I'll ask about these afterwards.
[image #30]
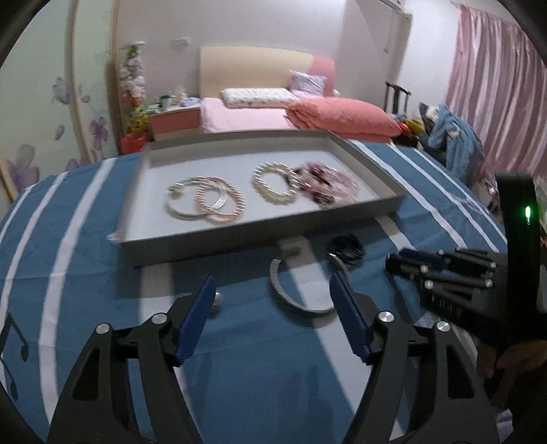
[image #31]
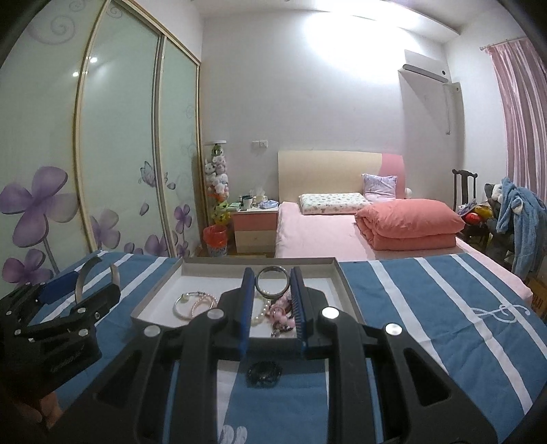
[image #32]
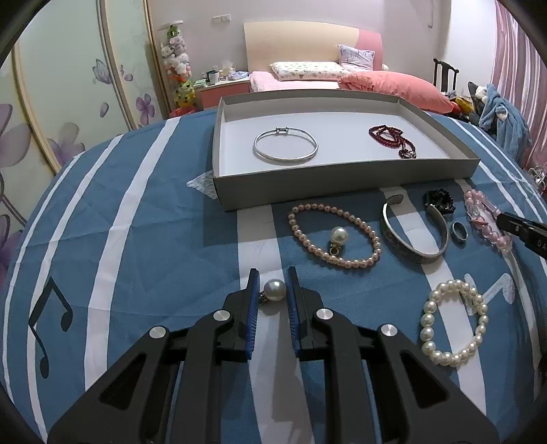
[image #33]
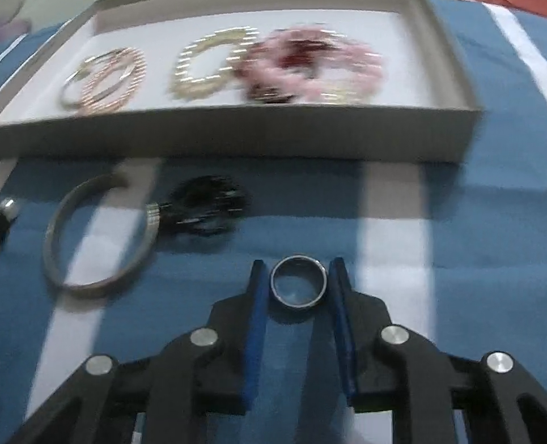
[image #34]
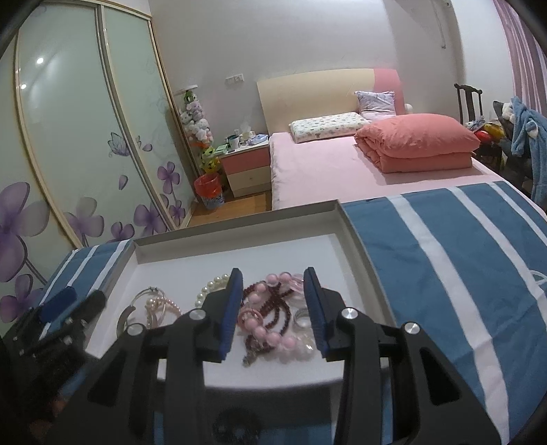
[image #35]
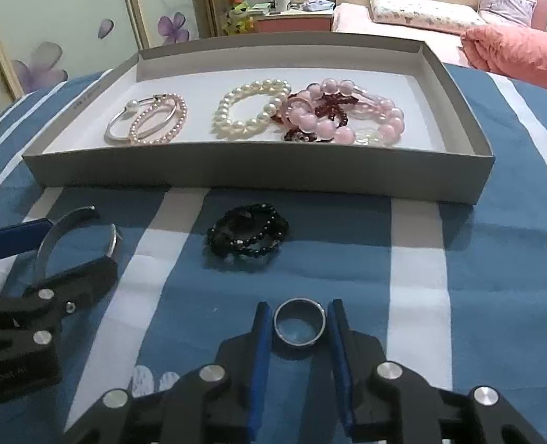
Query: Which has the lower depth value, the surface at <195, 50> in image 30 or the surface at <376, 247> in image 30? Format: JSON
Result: {"answer": "surface at <376, 247> in image 30"}
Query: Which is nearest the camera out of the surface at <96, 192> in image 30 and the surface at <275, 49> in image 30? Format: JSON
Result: {"answer": "surface at <96, 192> in image 30"}
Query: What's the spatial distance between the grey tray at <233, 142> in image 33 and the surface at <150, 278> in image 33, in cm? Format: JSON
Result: {"answer_cm": 7.1}
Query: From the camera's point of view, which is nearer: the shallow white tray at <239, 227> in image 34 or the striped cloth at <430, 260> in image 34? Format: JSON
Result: {"answer": "striped cloth"}
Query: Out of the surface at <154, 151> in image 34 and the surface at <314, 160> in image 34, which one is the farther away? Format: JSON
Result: {"answer": "surface at <154, 151> in image 34"}
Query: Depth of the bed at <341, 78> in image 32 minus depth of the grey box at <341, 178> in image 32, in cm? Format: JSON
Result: {"answer_cm": 105.6}
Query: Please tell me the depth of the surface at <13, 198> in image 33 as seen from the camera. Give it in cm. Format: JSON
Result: {"answer_cm": 17.7}
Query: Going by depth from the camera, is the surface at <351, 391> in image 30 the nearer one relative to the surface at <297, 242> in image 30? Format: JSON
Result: {"answer": true}
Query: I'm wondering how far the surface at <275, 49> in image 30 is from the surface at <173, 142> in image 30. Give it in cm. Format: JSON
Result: {"answer_cm": 210.7}
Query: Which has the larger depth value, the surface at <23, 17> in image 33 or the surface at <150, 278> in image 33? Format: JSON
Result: {"answer": "surface at <23, 17> in image 33"}
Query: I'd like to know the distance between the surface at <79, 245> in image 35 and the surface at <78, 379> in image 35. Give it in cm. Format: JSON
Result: {"answer_cm": 8.4}
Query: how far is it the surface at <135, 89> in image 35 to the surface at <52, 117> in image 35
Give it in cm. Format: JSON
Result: {"answer_cm": 13.1}
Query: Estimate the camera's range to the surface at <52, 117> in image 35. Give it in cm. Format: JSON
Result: {"answer_cm": 32.5}
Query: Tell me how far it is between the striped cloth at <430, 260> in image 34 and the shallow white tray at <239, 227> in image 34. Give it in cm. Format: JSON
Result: {"answer_cm": 23.9}
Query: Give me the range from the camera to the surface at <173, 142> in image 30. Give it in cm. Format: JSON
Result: {"answer_cm": 28.0}
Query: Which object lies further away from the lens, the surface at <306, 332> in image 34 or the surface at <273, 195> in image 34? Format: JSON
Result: {"answer": "surface at <273, 195> in image 34"}
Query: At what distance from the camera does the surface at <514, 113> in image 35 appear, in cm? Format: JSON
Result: {"answer_cm": 22.1}
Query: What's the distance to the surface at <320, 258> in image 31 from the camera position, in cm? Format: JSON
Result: {"answer_cm": 40.2}
